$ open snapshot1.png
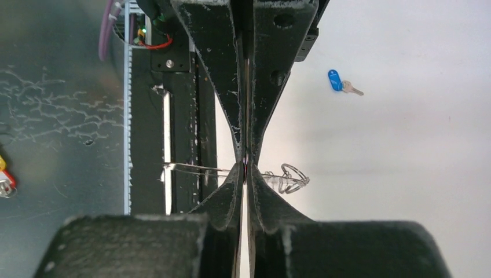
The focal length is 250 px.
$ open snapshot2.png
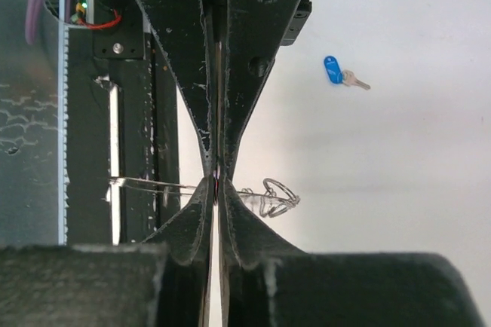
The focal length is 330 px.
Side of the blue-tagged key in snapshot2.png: right.
